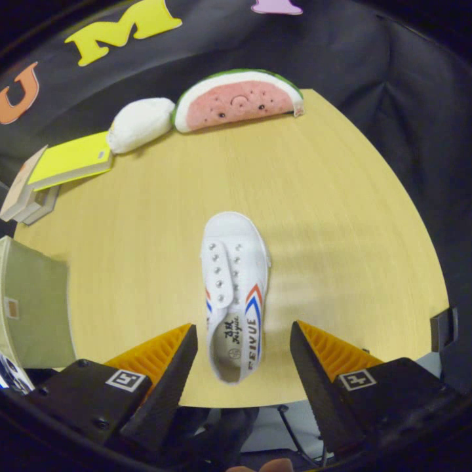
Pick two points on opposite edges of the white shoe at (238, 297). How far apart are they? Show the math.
True size ≈ 6.1 cm
Opposite edges: (206, 300), (265, 295)
Size in the image = √((265 - 206)² + (300 - 295)²) = 59 px
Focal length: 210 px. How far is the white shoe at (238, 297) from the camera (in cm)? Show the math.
Distance = focal length × true size / size in the image = 210 × 6.1 / 59 = 21.7 cm
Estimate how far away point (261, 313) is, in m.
0.204
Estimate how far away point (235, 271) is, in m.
0.218
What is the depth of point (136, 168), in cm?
37.8
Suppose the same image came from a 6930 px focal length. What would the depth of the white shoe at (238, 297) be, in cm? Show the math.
Distance = focal length × true size / size in the image = 6930 × 6.1 / 59 = 716.5 cm
